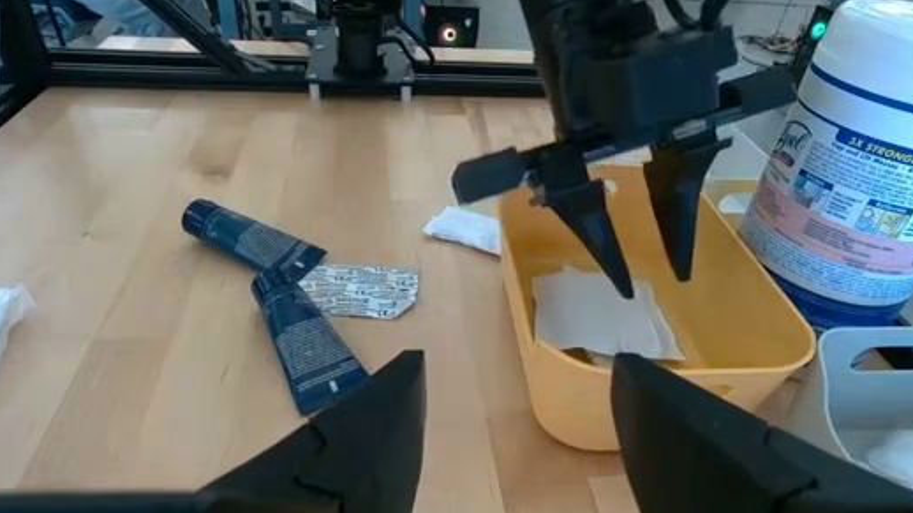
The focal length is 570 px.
### What's the camera depth reading for the foil sachet at x=360, y=288? In cm, please. Digits only.
40.7

### In gripper-forward terms, how far away is the yellow plastic tray at x=739, y=344 from the tips? In cm, please. Digits only.
20.4

### Do we move right or left to line up with the foil sachet at x=360, y=288?
left

### how far sideways is the yellow plastic tray at x=739, y=344 from the tool tip
In cm, please. Digits only. Use signs: + is right.
+14.5

